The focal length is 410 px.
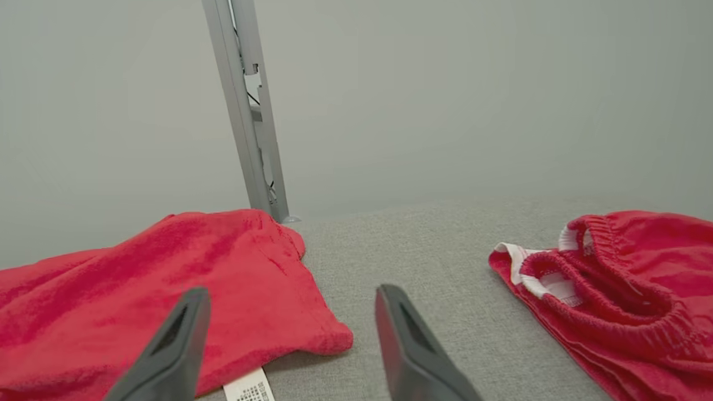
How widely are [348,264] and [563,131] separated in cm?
54.6

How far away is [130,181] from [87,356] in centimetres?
51.9

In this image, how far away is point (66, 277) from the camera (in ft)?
0.856

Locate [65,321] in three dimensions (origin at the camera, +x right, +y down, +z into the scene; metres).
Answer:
(-0.191, 0.080, 0.238)

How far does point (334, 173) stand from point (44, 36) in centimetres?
49.3

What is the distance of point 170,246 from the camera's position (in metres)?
0.328

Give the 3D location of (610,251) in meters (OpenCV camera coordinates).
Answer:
(0.150, 0.032, 0.272)

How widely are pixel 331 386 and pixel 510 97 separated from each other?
60.0 cm

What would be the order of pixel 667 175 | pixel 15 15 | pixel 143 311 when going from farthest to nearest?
pixel 667 175
pixel 15 15
pixel 143 311

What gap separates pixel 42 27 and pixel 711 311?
77.5 centimetres

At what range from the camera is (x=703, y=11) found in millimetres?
671

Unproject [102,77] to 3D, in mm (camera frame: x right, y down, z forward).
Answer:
(-388, -191, 587)

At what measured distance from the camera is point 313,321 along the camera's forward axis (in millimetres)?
242

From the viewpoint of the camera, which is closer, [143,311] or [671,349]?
[671,349]

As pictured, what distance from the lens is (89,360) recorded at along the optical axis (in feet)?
0.671

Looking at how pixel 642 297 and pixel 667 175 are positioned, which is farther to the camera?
pixel 667 175

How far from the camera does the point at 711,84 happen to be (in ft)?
2.369

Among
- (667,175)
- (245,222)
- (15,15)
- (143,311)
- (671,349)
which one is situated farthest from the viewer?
(667,175)

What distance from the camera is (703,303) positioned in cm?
23.0

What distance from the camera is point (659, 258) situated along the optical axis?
0.914ft

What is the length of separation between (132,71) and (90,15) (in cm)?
9.4

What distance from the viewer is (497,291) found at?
29.1 centimetres

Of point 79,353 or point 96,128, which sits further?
point 96,128
